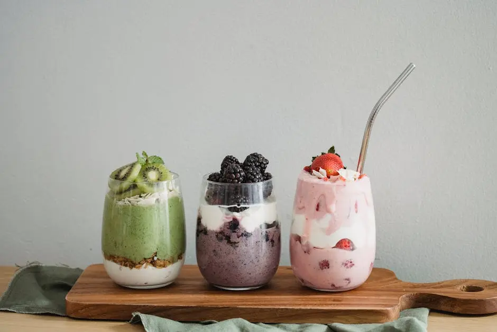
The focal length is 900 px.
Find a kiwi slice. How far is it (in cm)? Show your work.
Location: (152, 177)
Opposite edges: (136, 185), (166, 168)
Apparent size = sqrt((166 - 136)^2 + (185 - 168)^2) = 34 px
True size: about 3.8 cm
Depth = focal length * true size / apparent size = 900 * 3.8 / 34 = 100.6 cm
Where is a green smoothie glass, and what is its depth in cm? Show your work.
Location: (144, 232)
Opposite edges: (140, 287), (147, 182)
Apparent size = sqrt((147 - 140)^2 + (287 - 182)^2) = 105 px
True size: about 11.5 cm
Depth = focal length * true size / apparent size = 900 * 11.5 / 105 = 98.6 cm
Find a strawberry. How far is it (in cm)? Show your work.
Location: (328, 163)
Opposite edges: (312, 162), (343, 164)
Apparent size = sqrt((343 - 312)^2 + (164 - 162)^2) = 31 px
True size: about 3.4 cm
Depth = focal length * true size / apparent size = 900 * 3.4 / 31 = 98.7 cm
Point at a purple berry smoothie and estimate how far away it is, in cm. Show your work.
Location: (238, 254)
Opposite edges: (197, 253), (278, 254)
Apparent size = sqrt((278 - 197)^2 + (254 - 253)^2) = 81 px
True size: about 8.9 cm
Depth = focal length * true size / apparent size = 900 * 8.9 / 81 = 98.9 cm
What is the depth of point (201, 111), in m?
1.113
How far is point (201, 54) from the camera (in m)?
1.103
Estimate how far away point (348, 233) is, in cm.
97.4
